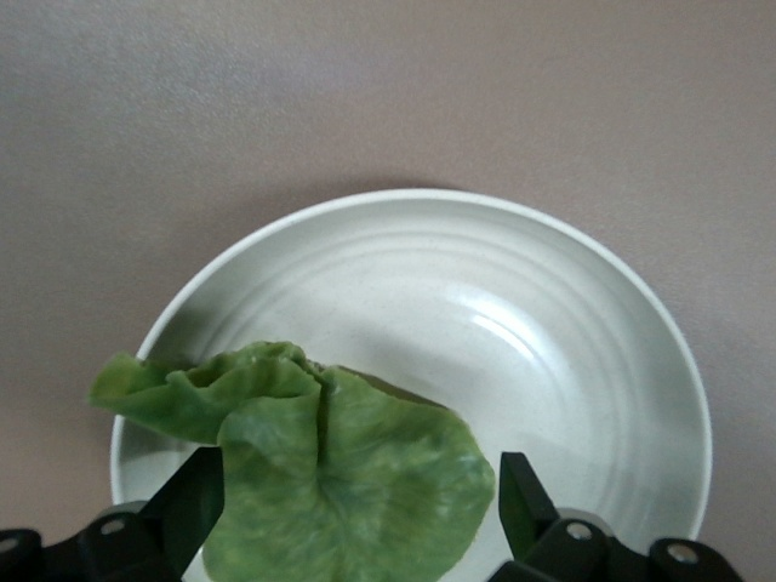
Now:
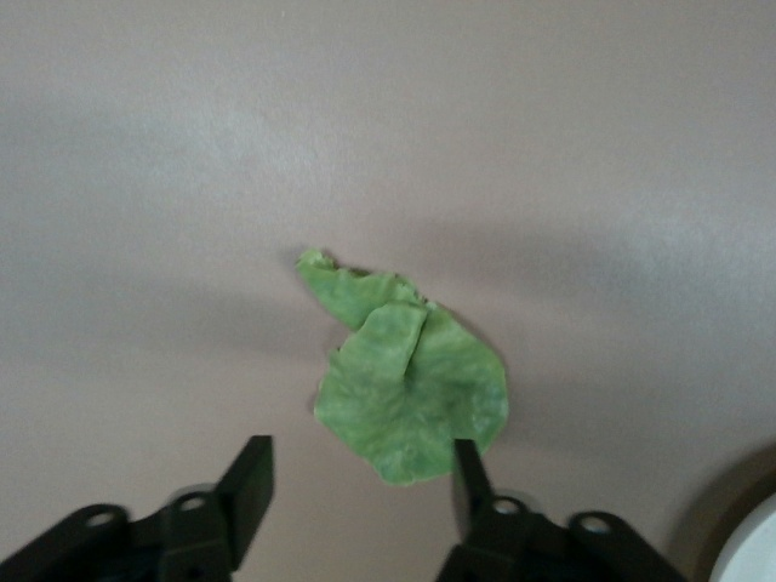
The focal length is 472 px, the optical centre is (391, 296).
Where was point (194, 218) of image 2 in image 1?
out of view
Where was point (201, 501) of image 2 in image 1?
on the gripper
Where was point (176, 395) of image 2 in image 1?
out of view
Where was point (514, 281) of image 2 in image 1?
out of view
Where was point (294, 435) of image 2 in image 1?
out of view
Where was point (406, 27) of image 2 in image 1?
out of view
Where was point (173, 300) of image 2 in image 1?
out of view
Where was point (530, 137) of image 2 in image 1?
out of view
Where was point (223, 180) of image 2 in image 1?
out of view
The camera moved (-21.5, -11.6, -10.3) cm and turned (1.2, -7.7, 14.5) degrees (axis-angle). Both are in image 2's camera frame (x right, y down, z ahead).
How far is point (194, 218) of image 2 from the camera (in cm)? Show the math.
Match in image 1: out of view, so can't triangulate
Estimated depth ~ 25.6 cm
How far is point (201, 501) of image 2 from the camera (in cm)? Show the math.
Match in image 1: it moves with the camera, so can't triangulate
Estimated depth ~ 11.3 cm
